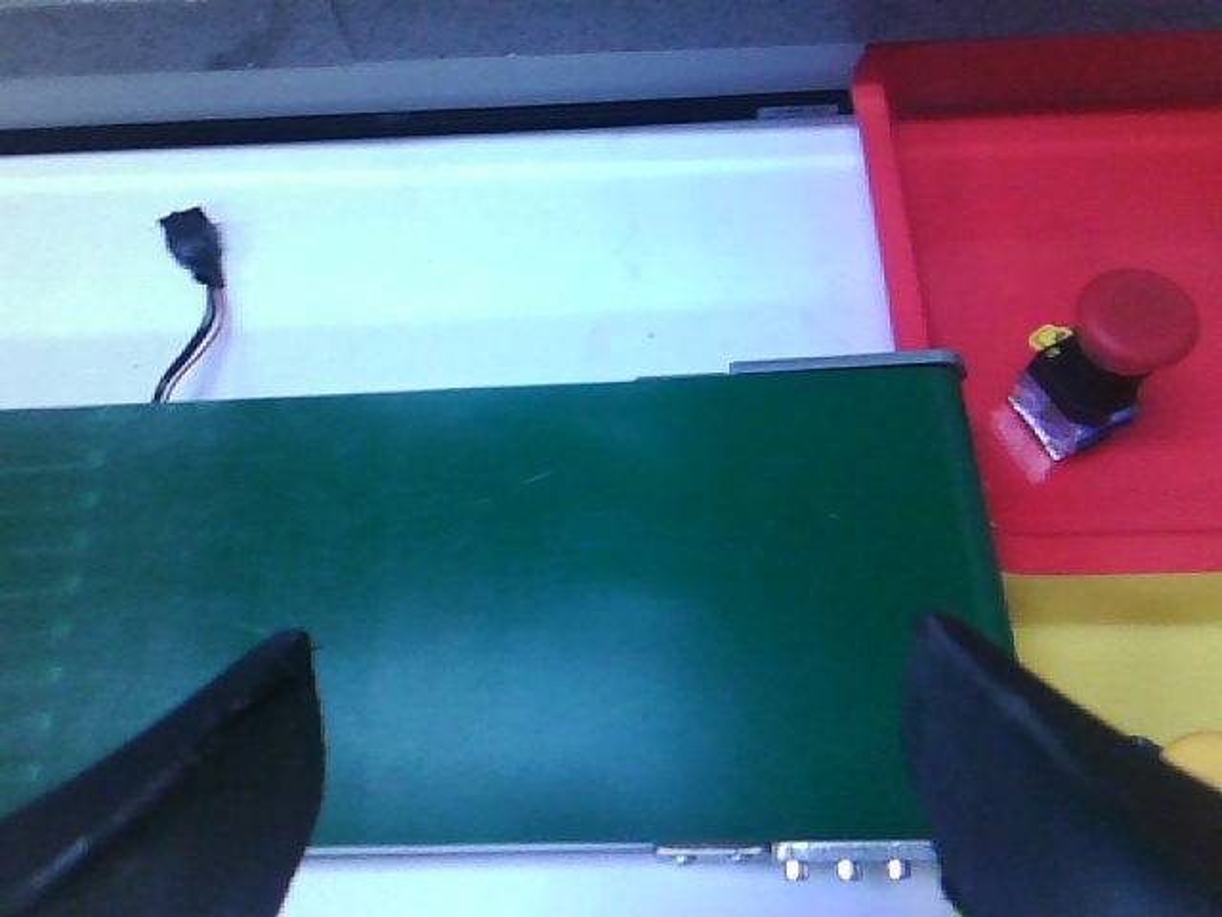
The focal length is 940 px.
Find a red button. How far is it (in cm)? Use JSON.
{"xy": [1138, 323], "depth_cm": 30.9}
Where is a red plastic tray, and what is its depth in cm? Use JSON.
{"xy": [1037, 163], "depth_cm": 42.2}
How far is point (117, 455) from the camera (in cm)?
32.2
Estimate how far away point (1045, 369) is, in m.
0.35
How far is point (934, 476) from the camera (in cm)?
30.2
